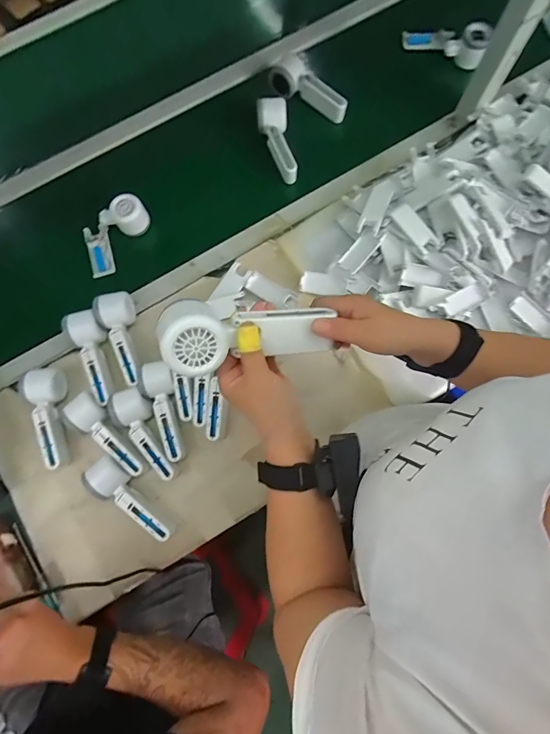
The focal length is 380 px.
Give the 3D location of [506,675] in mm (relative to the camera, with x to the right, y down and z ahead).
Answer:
(102, 135, 166)

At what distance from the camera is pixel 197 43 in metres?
0.853

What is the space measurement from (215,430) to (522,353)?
1.415 ft

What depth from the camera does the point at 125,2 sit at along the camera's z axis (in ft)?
2.671

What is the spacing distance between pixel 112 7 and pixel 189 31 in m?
0.173

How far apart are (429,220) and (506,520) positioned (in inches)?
22.74

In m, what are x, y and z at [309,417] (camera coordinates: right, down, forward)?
(0.059, 0.086, 0.644)

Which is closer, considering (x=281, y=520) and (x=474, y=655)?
(x=474, y=655)

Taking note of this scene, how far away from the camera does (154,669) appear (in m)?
0.468

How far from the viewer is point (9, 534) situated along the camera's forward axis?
0.607 meters

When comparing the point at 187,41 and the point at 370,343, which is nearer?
the point at 370,343

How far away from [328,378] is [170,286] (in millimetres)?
336

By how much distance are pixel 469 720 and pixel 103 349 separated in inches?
25.86

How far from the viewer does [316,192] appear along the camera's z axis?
715 mm

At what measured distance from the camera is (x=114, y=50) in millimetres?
906

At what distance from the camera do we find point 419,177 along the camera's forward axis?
664 millimetres

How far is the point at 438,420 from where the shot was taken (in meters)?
0.311

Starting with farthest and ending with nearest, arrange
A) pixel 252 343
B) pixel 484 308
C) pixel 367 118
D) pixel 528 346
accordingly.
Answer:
1. pixel 367 118
2. pixel 484 308
3. pixel 528 346
4. pixel 252 343

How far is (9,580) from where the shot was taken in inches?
22.32

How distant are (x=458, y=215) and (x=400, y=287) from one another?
14.0 centimetres

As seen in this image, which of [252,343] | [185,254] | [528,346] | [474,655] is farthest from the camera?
[185,254]

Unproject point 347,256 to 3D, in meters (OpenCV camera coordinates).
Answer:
(0.125, -0.192, 0.656)

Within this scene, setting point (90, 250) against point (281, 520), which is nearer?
point (281, 520)
